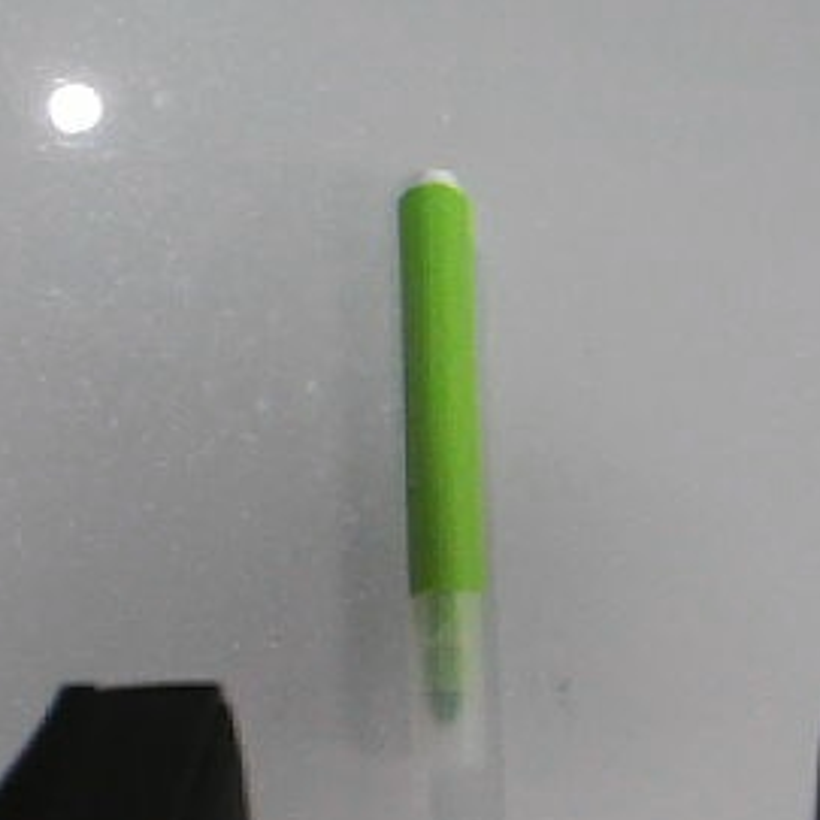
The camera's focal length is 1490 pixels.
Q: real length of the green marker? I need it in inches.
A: 4.8
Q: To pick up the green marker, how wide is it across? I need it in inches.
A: 0.7
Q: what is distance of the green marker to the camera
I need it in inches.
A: 13.3
